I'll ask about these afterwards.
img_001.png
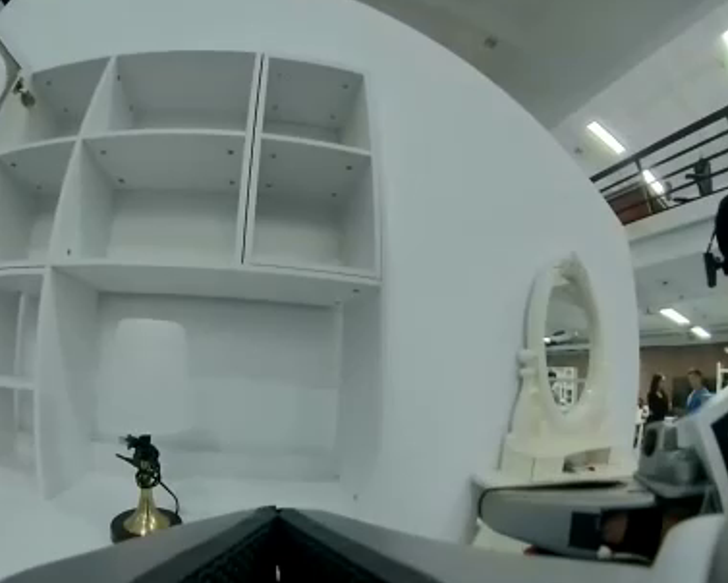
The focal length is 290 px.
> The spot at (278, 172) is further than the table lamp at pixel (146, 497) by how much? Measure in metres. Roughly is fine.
0.43 m
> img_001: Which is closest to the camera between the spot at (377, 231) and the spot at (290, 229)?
the spot at (377, 231)
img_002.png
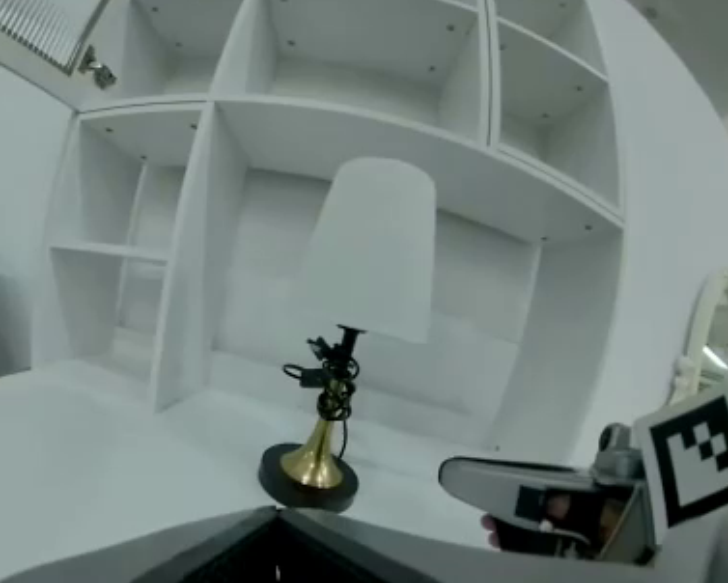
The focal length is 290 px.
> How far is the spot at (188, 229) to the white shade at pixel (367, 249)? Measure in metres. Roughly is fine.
0.28 m
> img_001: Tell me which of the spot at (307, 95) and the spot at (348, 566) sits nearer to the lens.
the spot at (348, 566)
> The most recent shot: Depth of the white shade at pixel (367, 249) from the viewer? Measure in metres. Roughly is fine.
0.28 m
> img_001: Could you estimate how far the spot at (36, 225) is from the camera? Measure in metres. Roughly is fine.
0.54 m
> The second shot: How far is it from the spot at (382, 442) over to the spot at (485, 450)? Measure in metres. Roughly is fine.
0.29 m
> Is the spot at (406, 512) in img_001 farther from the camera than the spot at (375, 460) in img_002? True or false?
true
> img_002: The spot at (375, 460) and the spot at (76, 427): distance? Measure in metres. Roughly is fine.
0.46 m
